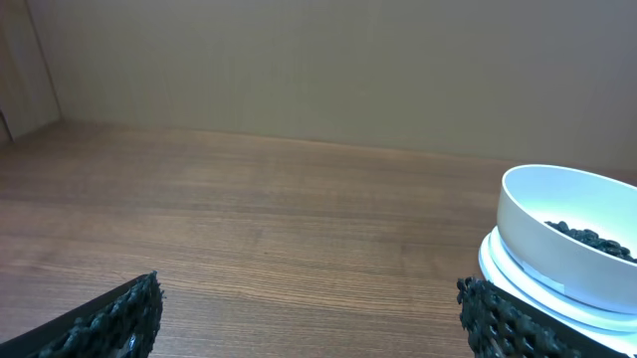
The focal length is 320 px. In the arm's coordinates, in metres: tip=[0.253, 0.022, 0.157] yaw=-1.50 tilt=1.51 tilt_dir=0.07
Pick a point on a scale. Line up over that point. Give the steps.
Scale: pixel (609, 327)
Going straight down, the gripper lands: below the picture
Error right in the picture ≈ 0.246 m
Error up in the picture ≈ 0.101 m
Picture right, in the arm's axes = (cos(yaw), sin(yaw)) = (cos(-1.50), sin(-1.50)) = (0.071, -0.997)
Picture up, in the arm's axes = (-sin(yaw), cos(yaw)) = (0.997, 0.071)
Move = error right × picture right + error up × picture up = 0.246 × (0.071, -0.997) + 0.101 × (0.997, 0.071) = (0.118, -0.238) m
New position = tip + move = (0.253, 0.022) + (0.118, -0.238) = (0.371, -0.216) m
Distance to move = √(0.118² + (-0.238)²) = 0.266 m
Lined up before moving (within 0.02 m)? 0.266 ≥ 0.02, so no
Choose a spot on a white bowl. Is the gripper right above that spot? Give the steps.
White bowl: pixel (549, 193)
Going straight down, the gripper lands: below the picture
Error right in the picture ≈ 0.267 m
Error up in the picture ≈ 0.240 m
Picture right, in the arm's axes = (cos(yaw), sin(yaw)) = (cos(-1.50), sin(-1.50)) = (0.071, -0.997)
Picture up, in the arm's axes = (-sin(yaw), cos(yaw)) = (0.997, 0.071)
Move = error right × picture right + error up × picture up = 0.267 × (0.071, -0.997) + 0.240 × (0.997, 0.071) = (0.258, -0.249) m
New position = tip + move = (0.253, 0.022) + (0.258, -0.249) = (0.511, -0.227) m
Distance to move = √(0.258² + (-0.249)²) = 0.359 m
Lined up (within 0.02 m)? 0.359 ≥ 0.02, so no
